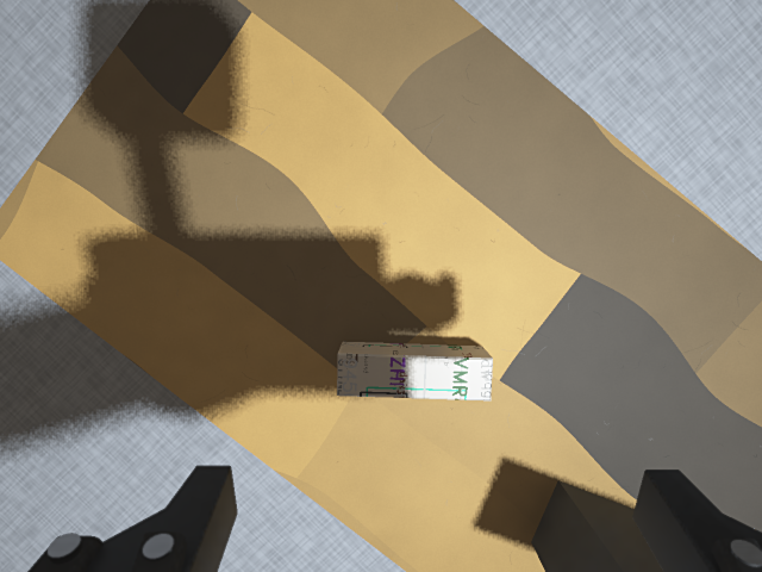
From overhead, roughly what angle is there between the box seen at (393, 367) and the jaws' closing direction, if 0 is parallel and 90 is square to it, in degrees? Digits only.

1

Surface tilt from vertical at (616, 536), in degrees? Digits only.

0

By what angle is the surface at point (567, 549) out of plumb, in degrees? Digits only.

0

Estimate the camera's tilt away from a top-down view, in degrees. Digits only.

5

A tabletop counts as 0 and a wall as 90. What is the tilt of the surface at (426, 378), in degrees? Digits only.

0

